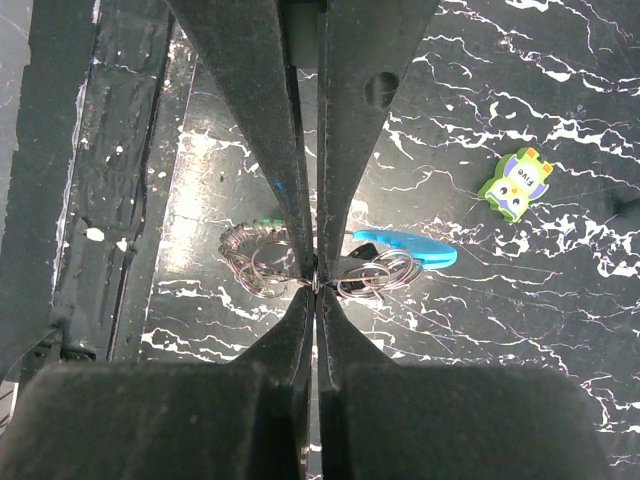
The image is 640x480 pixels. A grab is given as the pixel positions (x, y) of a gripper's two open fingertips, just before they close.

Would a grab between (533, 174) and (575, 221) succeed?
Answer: No

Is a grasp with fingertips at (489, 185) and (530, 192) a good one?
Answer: No

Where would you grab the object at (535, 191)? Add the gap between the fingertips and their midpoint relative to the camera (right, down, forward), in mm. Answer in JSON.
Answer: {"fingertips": [[489, 160], [536, 205]], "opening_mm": 76, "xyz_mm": [209, -66, 422]}

